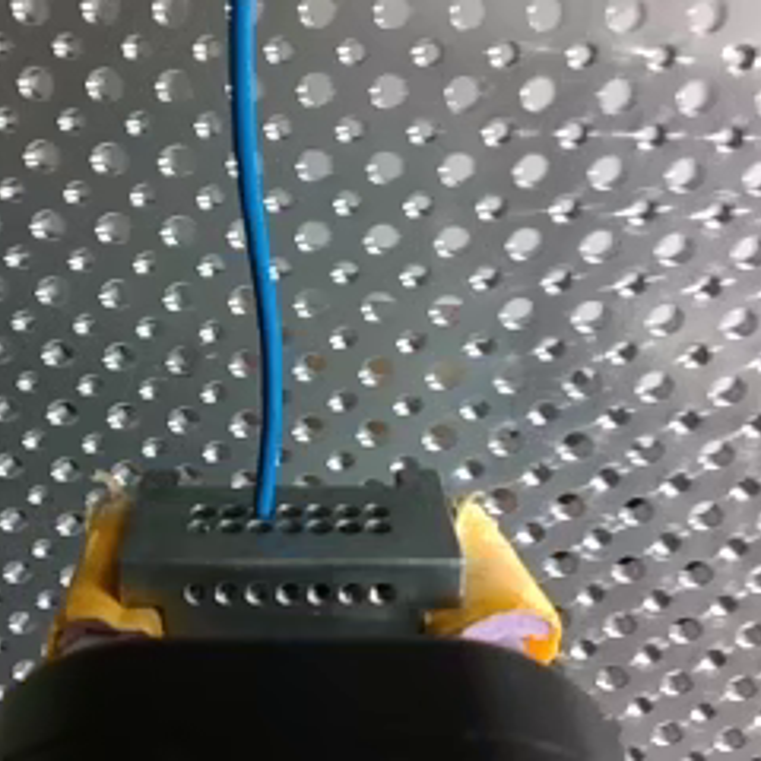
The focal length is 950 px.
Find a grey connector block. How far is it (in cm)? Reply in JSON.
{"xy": [340, 569], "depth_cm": 11.5}
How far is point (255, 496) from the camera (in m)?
0.12
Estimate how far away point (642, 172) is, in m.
0.26
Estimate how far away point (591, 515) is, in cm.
29.6
